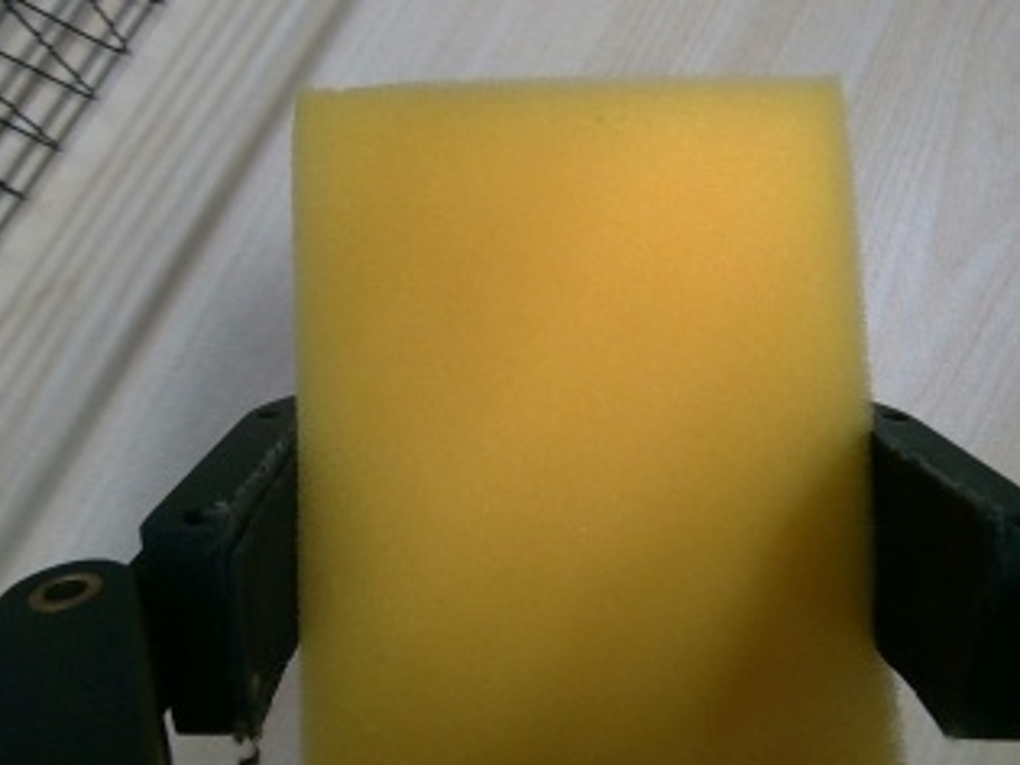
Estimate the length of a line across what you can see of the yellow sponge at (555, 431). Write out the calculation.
Real size ~ 6.6 cm
Edges: (302, 436), (866, 427)
Apparent size = sqrt((866 - 302)**2 + (436 - 427)**2) = 564 px
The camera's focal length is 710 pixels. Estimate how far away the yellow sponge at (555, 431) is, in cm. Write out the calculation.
Distance = focal length * real size / apparent size = 710 * 6.6 / 564 = 8.3 cm
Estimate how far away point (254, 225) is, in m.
0.152
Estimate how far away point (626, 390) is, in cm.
7.9
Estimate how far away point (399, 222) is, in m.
0.079
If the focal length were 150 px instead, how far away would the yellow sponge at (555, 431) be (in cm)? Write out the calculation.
Distance = focal length * real size / apparent size = 150 * 6.6 / 564 = 1.8 cm
